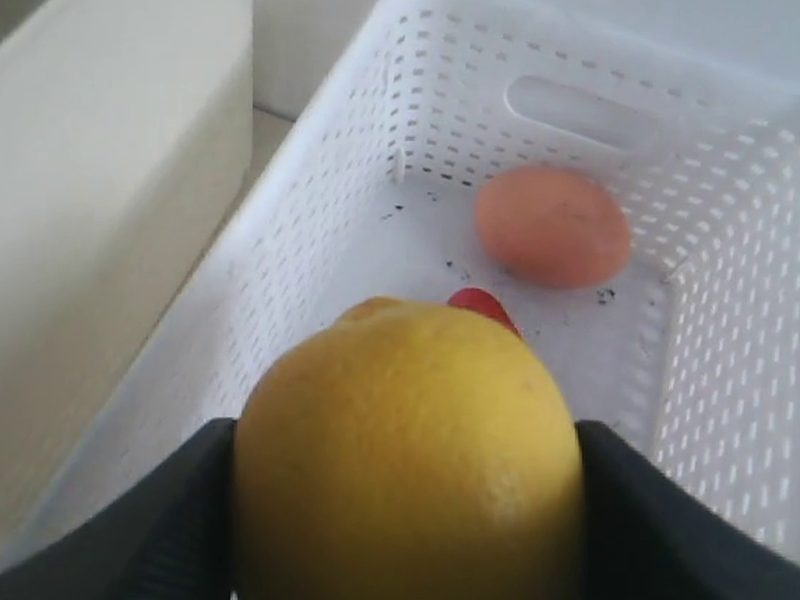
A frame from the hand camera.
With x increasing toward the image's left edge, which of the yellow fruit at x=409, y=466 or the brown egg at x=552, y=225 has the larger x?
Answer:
the yellow fruit
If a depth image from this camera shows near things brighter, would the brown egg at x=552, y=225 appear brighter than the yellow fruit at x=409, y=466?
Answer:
no
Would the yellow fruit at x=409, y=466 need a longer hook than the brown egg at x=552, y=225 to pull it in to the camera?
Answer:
no
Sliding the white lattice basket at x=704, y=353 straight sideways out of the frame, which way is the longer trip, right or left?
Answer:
left
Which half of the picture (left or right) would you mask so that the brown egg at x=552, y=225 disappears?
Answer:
right
